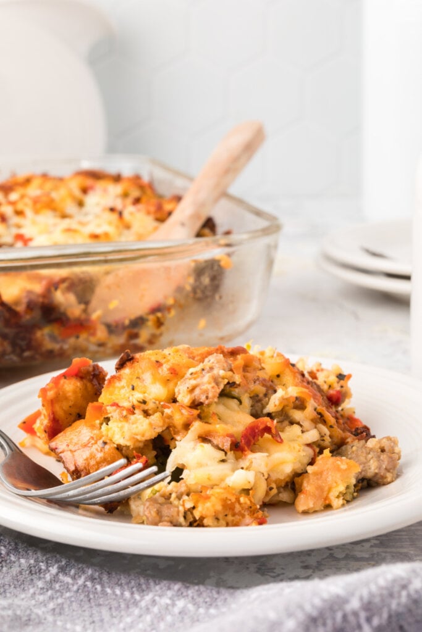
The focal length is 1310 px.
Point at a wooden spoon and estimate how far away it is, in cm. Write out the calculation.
Pixel: (180, 225)
Edge pixels: (109, 321), (259, 123)
Apparent size = √((259 - 109)² + (321 - 123)²) = 248 px
True size ≈ 16.6 cm
Distance = focal length · true size / apparent size = 1310 · 16.6 / 248 = 87.7 cm
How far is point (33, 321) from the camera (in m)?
0.782
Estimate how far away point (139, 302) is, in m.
0.795
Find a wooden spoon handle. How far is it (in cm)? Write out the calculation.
Pixel: (212, 181)
Edge pixels: (159, 239), (259, 122)
Apparent size = √((259 - 159)² + (239 - 122)²) = 154 px
True size ≈ 10.5 cm
Distance = focal length · true size / apparent size = 1310 · 10.5 / 154 = 89.3 cm
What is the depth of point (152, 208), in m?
0.938
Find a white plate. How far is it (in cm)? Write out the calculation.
Pixel: (368, 279)
Edge pixels: (317, 262), (410, 291)
Apparent size = √((410 - 317)² + (291 - 262)²) = 97 px
True size ≈ 6.6 cm
Distance = focal length · true size / apparent size = 1310 · 6.6 / 97 = 89.1 cm
